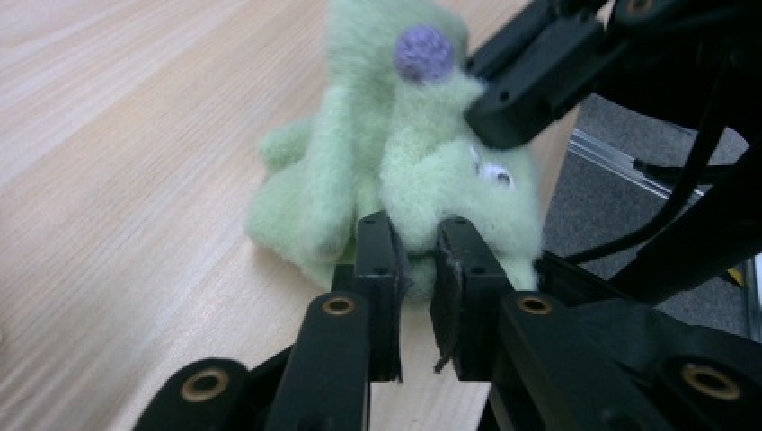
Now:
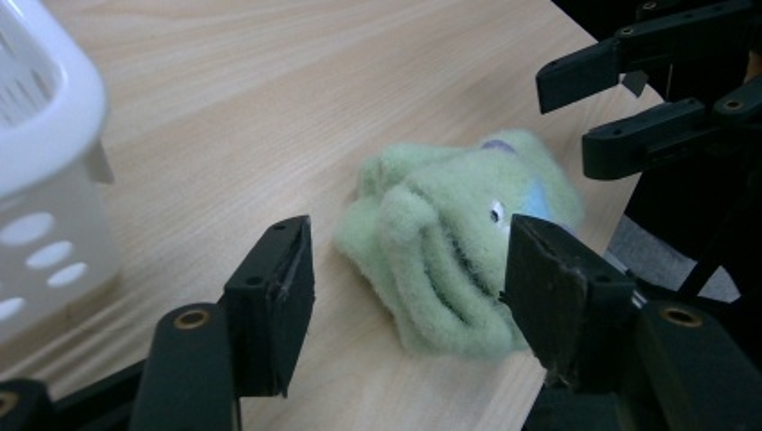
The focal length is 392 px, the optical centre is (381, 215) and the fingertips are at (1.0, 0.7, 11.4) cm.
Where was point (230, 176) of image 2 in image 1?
[116, 202]
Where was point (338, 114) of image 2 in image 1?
[229, 97]
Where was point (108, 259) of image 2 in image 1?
out of view
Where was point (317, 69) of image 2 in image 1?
[194, 54]
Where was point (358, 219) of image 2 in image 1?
[264, 204]
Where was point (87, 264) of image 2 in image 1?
out of view
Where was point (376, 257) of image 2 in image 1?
[291, 238]
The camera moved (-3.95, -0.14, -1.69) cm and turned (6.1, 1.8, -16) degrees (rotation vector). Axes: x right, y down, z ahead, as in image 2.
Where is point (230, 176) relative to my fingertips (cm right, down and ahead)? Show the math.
In image 1: (116, 202)
Lens distortion: small
Corrected for the turn = (116, 202) rotated by (-6.1, -1.8, 16) degrees = (108, 168)
Disparity in x = 108 − 230 = -122 px
Pixels from centre = 108 − 381 = -273 px
Depth = (focal length × move right − pixels from centre × move ahead) ÷ disparity = (392 × (-3.95) − (-273) × (-1.69)) ÷ (-122) = (-1548.4 − 461.37) ÷ (-122) = -2009.77 ÷ (-122) = 16.5 cm
Right of the camera = (x − centre x) × depth ÷ focal length = (230 − 381) × 16.5 ÷ 392 = -6.4 cm
Down from the camera = (y − centre y) × depth ÷ focal length = (176 − 215) × 16.5 ÷ 392 = -1.6 cm
Offset = (right, down, depth) − fingertips = (-6.4, -1.6, 16.5) − (1.0, 0.7, 11.4) = (-7.4, -2.3, 5.1) cm
Between the fingers? no
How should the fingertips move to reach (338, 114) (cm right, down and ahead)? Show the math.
In image 1: (229, 97)
Lens distortion: small
Corrected for the turn = (229, 97) rotated by (-6.1, -1.8, 16) degrees = (252, 102)
Disparity in x = 252 − 338 = -86 px
Pixels from centre = 252 − 381 = -129 px
Depth = (focal length × move right − pixels from centre × move ahead) ÷ disparity = (392 × (-3.95) − (-129) × (-1.69)) ÷ (-86) = (-1548.4 − 218.01) ÷ (-86) = -1766.41 ÷ (-86) = 20.5 cm
Right of the camera = (x − centre x) × depth ÷ focal length = (338 − 381) × 20.5 ÷ 392 = -2.2 cm
Down from the camera = (y − centre y) × depth ÷ focal length = (114 − 215) × 20.5 ÷ 392 = -5.3 cm
Offset = (right, down, depth) − fingertips = (-2.2, -5.3, 20.5) − (1.0, 0.7, 11.4) = (-3.2, -6.0, 9.1) cm
Between the fingers? no
